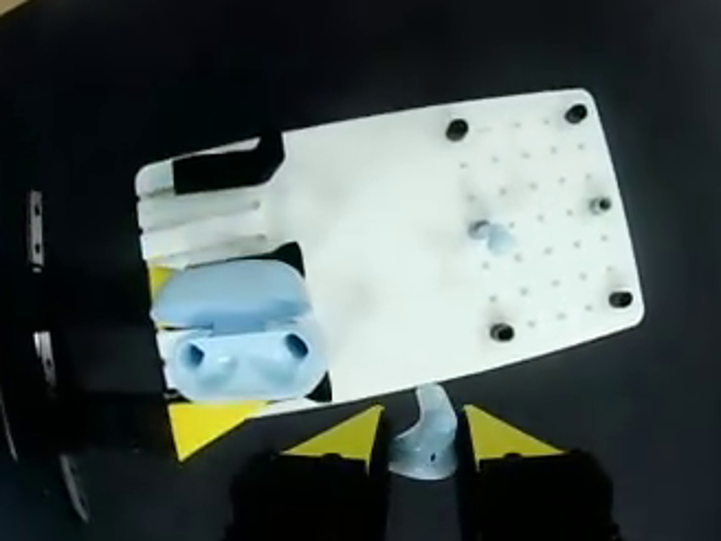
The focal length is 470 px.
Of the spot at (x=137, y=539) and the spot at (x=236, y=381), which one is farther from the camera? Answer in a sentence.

The farther one is the spot at (x=137, y=539).

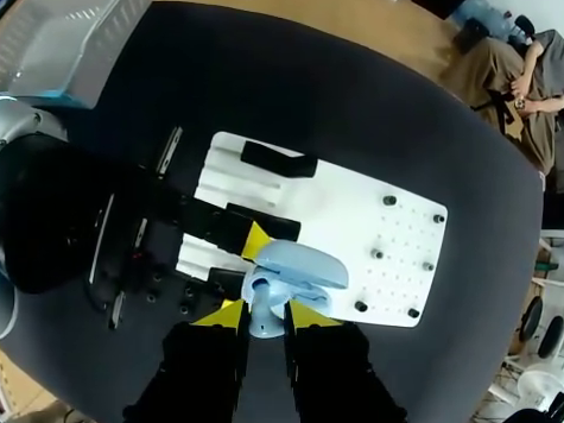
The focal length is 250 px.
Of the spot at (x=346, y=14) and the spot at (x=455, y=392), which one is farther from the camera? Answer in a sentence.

The farther one is the spot at (x=346, y=14).

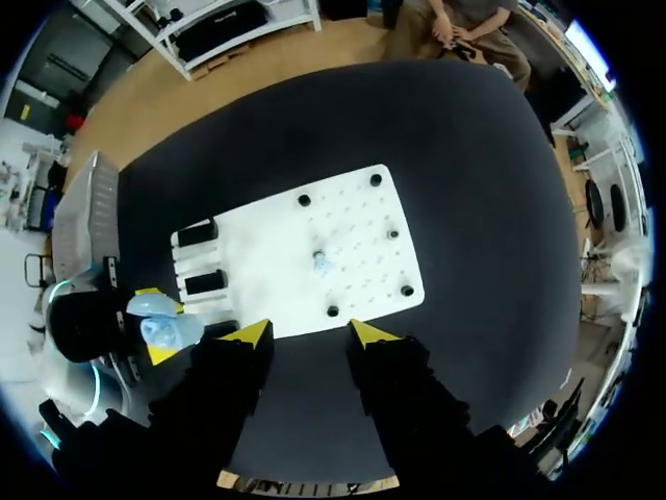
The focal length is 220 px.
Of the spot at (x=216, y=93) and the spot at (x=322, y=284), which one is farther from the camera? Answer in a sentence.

The farther one is the spot at (x=216, y=93).

